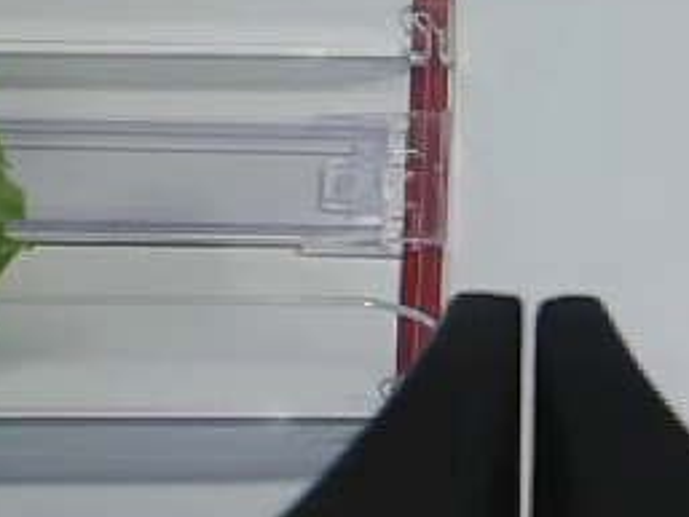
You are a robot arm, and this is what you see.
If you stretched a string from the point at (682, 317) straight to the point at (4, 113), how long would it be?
20.3 centimeters.
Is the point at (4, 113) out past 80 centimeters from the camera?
No.
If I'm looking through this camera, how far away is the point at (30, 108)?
39.7 centimeters.
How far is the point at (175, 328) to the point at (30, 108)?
8.8 centimeters.
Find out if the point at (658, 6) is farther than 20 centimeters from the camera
Yes.
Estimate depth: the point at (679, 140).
37.7 centimeters.
